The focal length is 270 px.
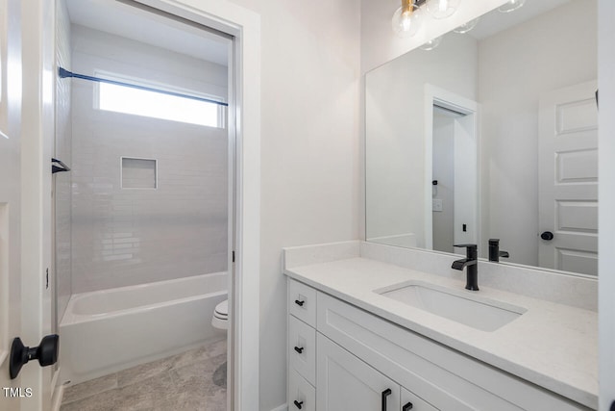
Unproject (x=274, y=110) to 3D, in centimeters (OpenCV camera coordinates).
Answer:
(-17, -49, 140)

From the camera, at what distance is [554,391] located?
54 cm

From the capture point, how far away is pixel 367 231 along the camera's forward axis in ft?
5.57

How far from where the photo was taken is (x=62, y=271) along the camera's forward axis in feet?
6.40

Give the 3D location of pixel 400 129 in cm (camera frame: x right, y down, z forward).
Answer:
(54, -44, 157)

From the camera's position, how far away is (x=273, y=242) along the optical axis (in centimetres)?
141

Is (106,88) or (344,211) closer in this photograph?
(344,211)

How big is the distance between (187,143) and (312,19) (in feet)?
6.07

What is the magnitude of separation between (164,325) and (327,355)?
1581 millimetres

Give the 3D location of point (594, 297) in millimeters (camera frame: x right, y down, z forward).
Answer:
(926, 298, 874)

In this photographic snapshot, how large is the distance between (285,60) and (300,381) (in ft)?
5.31

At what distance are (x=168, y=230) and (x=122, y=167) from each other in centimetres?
71

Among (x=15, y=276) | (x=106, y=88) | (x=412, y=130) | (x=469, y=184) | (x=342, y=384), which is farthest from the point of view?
(x=106, y=88)

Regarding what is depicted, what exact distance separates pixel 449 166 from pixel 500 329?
0.83m

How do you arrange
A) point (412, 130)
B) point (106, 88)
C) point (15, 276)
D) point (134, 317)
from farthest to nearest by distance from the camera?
point (106, 88), point (134, 317), point (412, 130), point (15, 276)

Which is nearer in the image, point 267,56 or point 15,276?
point 15,276

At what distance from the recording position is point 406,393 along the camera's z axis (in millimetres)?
818

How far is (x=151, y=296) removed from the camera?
2.56 meters

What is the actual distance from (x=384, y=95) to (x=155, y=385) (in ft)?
7.73

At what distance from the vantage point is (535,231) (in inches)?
41.6

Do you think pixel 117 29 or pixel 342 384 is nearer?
pixel 342 384

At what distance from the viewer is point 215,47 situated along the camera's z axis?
2.62m

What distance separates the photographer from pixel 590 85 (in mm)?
908
